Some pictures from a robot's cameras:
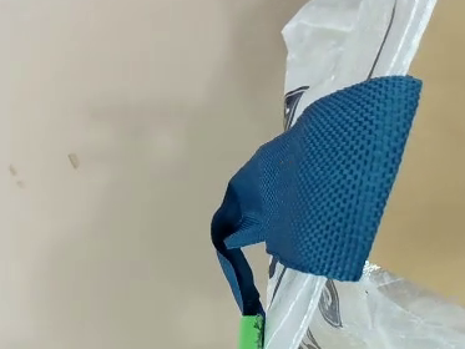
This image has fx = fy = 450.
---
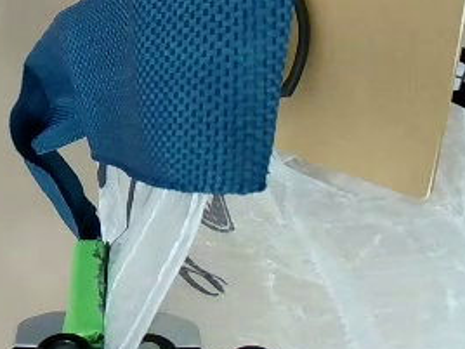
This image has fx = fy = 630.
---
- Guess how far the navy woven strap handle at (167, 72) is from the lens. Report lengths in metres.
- Around 0.091 metres.
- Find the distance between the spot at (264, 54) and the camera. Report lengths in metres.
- It's 0.087 metres away.
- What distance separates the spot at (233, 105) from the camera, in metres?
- Depth: 0.090 metres.
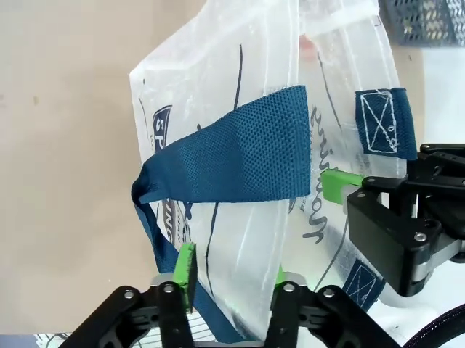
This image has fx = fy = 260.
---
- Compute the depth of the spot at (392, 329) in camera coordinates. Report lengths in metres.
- Approximately 0.512 metres.
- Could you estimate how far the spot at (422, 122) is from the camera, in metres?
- The depth is 0.555 metres.
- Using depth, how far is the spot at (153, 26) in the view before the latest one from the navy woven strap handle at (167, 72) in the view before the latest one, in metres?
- Straight line: 0.007 metres.
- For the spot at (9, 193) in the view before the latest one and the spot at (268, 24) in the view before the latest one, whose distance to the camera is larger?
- Probably the spot at (9, 193) in the view before the latest one.
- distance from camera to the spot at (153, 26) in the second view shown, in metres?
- It's roughly 0.090 metres from the lens.
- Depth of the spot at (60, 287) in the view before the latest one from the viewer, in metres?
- It's about 0.385 metres away.
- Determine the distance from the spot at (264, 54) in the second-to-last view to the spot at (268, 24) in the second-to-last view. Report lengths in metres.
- The distance is about 0.004 metres.
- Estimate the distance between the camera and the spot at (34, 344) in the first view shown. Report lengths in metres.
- It's 0.381 metres away.
